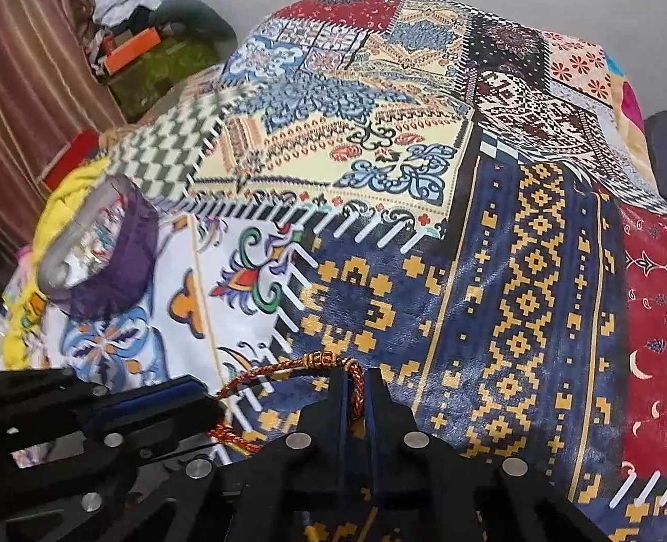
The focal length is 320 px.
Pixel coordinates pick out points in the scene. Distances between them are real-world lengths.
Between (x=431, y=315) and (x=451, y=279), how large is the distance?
1.7 centimetres

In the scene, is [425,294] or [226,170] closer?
[425,294]

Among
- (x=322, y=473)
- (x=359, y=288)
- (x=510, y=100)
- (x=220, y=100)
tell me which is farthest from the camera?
(x=510, y=100)

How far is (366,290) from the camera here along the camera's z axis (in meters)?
0.135

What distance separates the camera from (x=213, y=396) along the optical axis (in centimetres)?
12.0

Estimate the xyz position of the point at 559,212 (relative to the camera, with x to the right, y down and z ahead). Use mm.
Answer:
(103, -30, 117)

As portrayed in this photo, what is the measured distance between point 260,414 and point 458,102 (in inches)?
12.23

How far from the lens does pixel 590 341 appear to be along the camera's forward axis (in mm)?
99

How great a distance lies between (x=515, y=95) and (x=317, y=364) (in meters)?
0.448

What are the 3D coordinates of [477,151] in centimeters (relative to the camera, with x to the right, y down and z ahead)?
(7.9, -6.8, 15.4)

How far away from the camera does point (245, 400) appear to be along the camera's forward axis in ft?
0.404

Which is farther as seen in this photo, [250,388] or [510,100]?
[510,100]

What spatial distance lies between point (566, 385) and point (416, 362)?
0.214 ft

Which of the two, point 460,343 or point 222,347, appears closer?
point 460,343

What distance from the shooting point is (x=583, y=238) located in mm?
112

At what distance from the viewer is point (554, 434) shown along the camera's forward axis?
85 mm

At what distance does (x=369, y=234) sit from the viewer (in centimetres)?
13.7

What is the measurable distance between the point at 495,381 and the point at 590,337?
0.159ft

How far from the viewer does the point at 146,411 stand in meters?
0.097

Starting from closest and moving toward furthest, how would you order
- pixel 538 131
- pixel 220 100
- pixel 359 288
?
pixel 359 288 → pixel 220 100 → pixel 538 131

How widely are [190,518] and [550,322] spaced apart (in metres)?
0.141

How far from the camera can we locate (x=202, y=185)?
0.644 feet

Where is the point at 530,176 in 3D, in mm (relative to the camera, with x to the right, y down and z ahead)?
(95, -49, 128)
